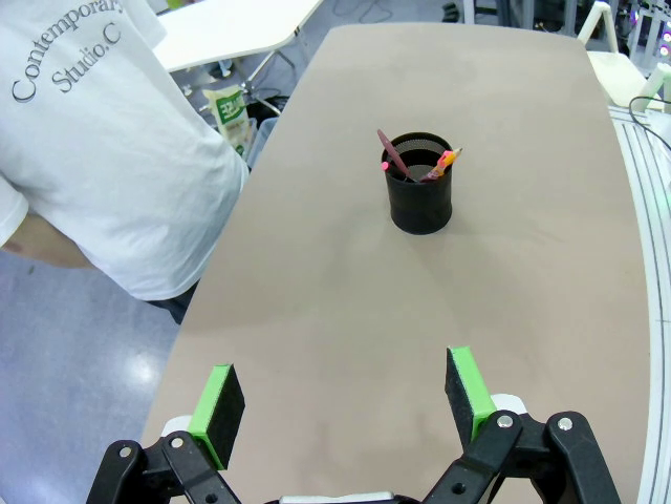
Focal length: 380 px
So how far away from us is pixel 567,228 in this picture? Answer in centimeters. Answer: 43.6 centimeters
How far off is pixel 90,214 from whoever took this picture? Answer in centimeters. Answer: 49.7 centimeters
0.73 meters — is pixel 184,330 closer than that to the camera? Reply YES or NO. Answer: YES
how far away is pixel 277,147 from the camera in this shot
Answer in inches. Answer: 24.7 inches
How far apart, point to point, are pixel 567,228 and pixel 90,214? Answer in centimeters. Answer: 68.4 centimeters
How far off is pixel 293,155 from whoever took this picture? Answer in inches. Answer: 23.9 inches
